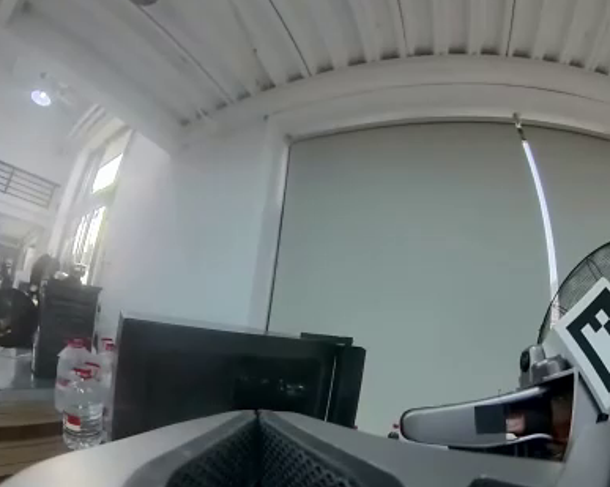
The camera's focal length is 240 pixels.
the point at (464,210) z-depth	172.6 centimeters.
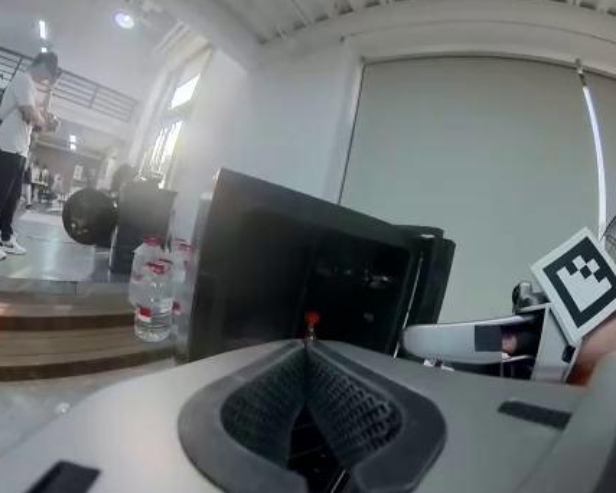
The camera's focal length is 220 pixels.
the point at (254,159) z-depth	209.9 centimeters.
